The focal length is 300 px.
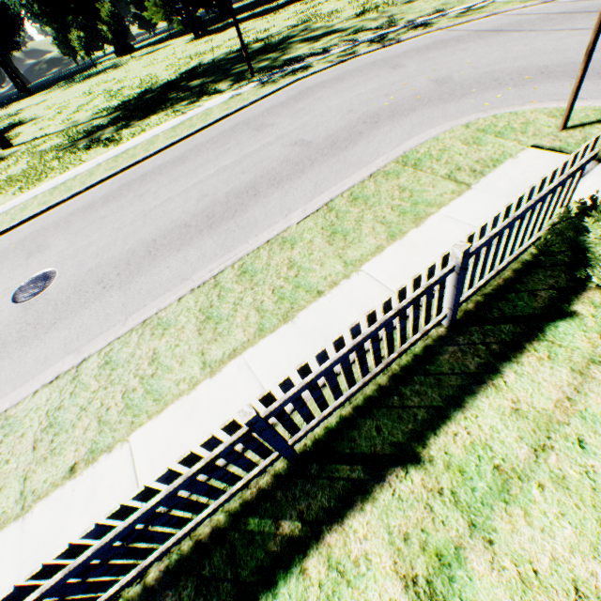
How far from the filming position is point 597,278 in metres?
3.54

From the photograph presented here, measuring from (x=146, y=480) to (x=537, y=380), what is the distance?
14.7 feet

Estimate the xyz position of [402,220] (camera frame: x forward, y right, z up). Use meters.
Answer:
(5.23, 1.77, 1.40)

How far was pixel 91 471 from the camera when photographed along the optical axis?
374cm

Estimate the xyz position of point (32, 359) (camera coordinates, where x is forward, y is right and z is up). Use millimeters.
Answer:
(5641, -5032, -1102)

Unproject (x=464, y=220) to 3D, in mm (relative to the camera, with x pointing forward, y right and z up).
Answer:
(4840, 2639, 1293)

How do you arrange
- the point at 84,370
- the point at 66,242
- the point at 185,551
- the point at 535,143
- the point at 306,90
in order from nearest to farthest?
the point at 185,551, the point at 84,370, the point at 535,143, the point at 66,242, the point at 306,90

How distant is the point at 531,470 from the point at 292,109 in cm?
1199

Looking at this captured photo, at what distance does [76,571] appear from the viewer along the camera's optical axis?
7.32 ft

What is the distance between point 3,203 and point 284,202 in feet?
46.1

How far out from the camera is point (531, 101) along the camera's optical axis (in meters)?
6.79

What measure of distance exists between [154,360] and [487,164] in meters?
6.77

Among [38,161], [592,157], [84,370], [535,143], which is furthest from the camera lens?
[38,161]

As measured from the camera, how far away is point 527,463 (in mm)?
2758

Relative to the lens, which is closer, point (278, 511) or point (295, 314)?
point (278, 511)

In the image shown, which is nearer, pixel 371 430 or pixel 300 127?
pixel 371 430

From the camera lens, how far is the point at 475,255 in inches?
130

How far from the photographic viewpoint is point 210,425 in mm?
3713

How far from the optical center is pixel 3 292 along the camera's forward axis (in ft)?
25.1

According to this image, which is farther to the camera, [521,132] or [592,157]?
[521,132]

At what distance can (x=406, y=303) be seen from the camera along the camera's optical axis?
2.90 m

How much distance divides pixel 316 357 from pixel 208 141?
36.8 feet

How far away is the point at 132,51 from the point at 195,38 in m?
29.3
